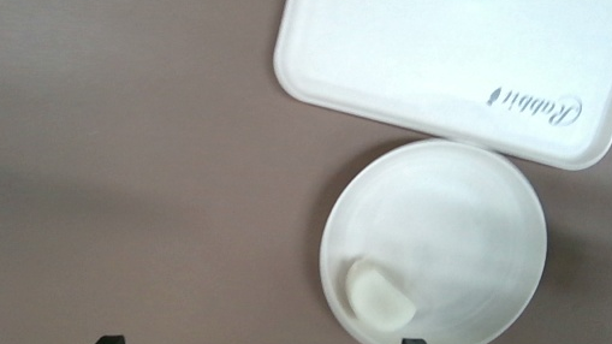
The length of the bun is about 3 in.
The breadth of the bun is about 2 in.
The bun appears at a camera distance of 17 in.
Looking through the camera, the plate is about 17 in away.
